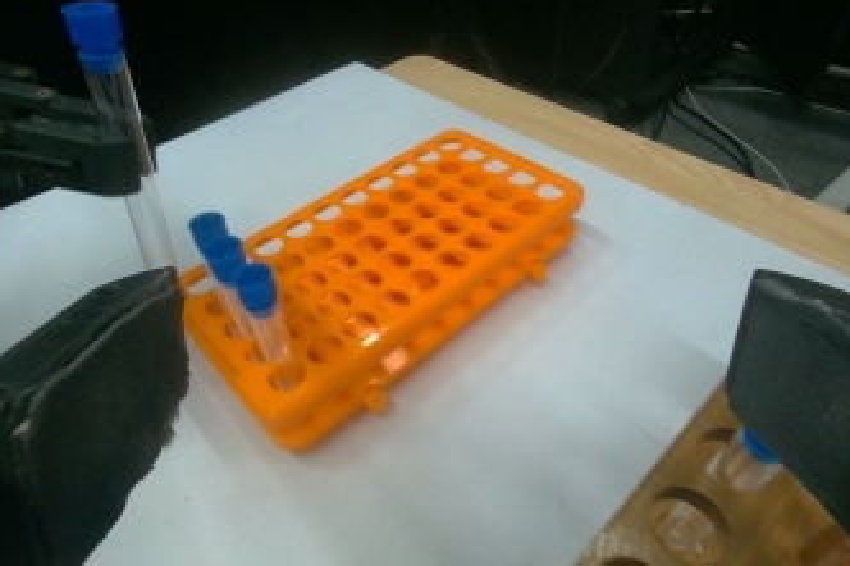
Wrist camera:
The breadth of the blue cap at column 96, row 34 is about fifteen millimetres.
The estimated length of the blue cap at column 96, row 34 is twenty-two millimetres.
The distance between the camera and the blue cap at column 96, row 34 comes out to one hundred seventy-nine millimetres.
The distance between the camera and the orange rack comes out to three hundred twenty-five millimetres.
